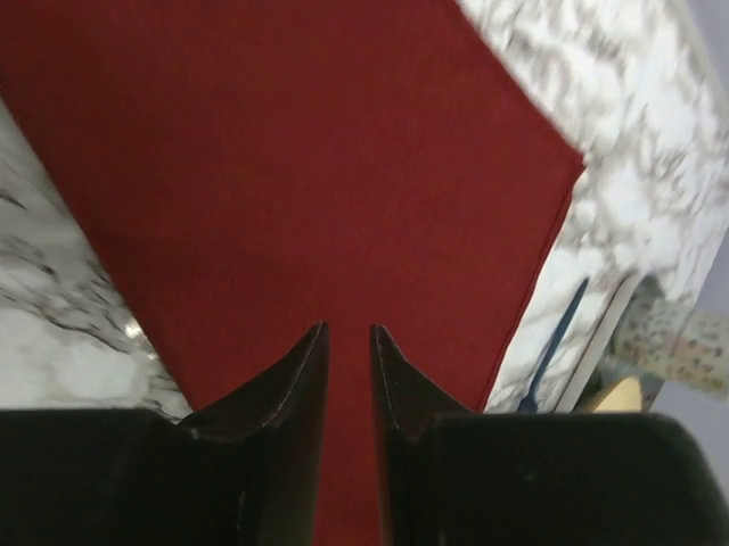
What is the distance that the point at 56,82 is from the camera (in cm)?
14.5

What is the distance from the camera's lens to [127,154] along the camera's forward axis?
0.537 ft

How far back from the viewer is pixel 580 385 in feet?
1.589

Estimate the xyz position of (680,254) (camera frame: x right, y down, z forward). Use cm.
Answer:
(43.2, -3.4, 60.9)

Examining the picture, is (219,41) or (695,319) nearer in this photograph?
(219,41)

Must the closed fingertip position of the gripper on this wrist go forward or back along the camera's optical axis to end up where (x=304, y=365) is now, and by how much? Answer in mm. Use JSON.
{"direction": "back", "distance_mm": 44}

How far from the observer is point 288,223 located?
0.214 m

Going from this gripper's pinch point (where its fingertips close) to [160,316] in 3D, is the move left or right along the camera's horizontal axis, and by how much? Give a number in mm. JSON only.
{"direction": "left", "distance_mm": 82}

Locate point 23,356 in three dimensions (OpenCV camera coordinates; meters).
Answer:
(-0.128, 0.029, 0.165)

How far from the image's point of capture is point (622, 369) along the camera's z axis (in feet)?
1.878

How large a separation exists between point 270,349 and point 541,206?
0.780 ft

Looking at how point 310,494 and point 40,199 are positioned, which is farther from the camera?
point 40,199

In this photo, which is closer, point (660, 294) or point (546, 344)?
point (546, 344)

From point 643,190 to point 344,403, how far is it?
0.397m

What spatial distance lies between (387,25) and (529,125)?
13.9 centimetres

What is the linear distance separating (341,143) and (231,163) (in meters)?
0.057

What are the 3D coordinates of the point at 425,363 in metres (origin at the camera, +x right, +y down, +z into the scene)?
(0.041, 0.060, 0.317)

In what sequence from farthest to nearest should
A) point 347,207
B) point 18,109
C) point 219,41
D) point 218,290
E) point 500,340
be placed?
1. point 500,340
2. point 347,207
3. point 218,290
4. point 219,41
5. point 18,109

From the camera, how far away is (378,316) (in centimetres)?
27.3

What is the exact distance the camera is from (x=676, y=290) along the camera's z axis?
651 millimetres

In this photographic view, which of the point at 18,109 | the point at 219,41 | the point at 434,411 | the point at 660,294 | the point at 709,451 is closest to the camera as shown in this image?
the point at 434,411

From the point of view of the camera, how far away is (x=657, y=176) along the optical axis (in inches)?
18.95

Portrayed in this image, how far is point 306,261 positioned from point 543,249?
0.224 metres

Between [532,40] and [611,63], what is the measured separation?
0.368 feet

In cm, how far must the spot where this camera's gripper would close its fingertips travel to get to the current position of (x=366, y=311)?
11.6

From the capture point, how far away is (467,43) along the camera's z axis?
0.250m

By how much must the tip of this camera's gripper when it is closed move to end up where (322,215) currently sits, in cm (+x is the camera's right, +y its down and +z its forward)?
(-1.6, -5.0, 7.6)
